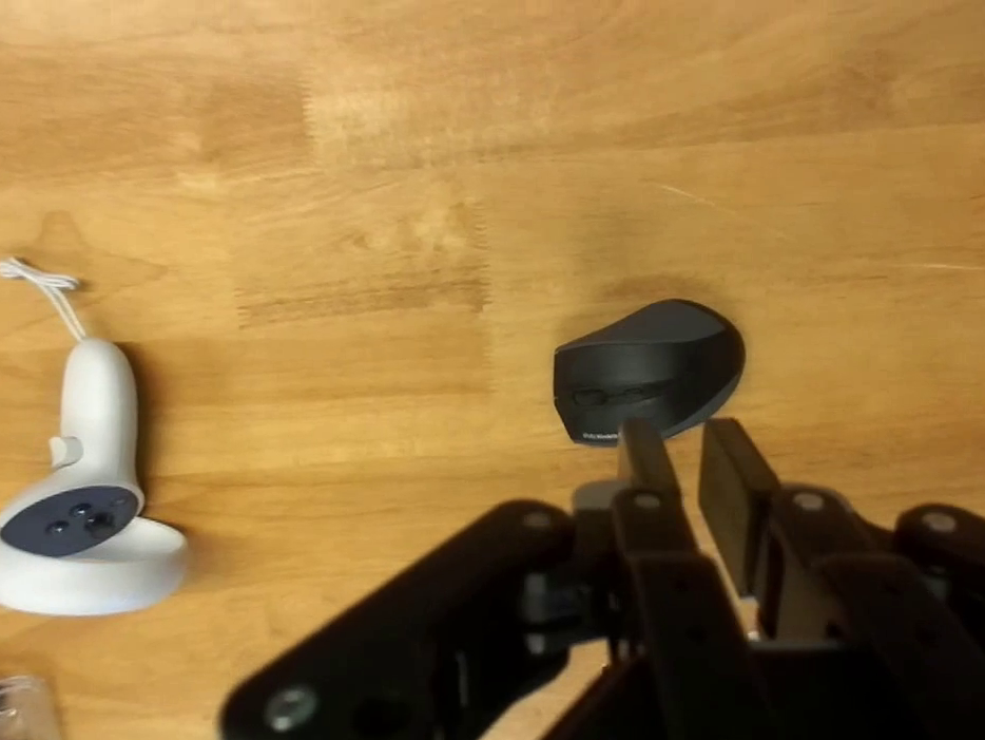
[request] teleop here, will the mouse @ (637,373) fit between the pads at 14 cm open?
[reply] yes
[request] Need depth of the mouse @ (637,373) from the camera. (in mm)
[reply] 392 mm
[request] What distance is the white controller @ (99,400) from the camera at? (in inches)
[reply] 15.8 in
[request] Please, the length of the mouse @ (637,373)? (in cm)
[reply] 10.3 cm
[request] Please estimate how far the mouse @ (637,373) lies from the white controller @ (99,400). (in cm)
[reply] 27.8 cm
